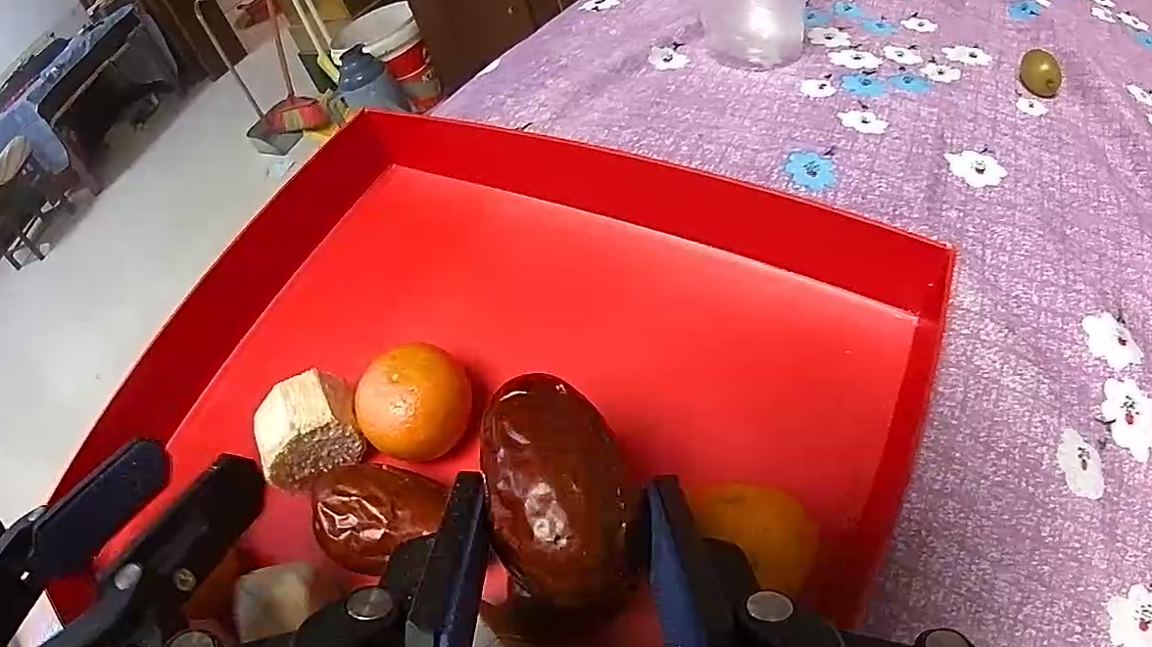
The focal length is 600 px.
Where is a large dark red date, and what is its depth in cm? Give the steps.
Location: (560, 491)
Endpoints: (490, 502), (634, 479)
Apparent size = √((634 − 490)² + (502 − 479)²) = 146 px
Physical size ≈ 2.7 cm
Distance = focal length × physical size / apparent size = 600 × 2.7 / 146 = 11.1 cm
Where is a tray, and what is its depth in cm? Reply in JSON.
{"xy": [668, 193], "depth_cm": 18.9}
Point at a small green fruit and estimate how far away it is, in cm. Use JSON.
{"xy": [1040, 72], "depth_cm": 20.4}
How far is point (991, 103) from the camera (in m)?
0.217
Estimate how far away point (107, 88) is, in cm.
269.0
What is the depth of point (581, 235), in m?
0.213
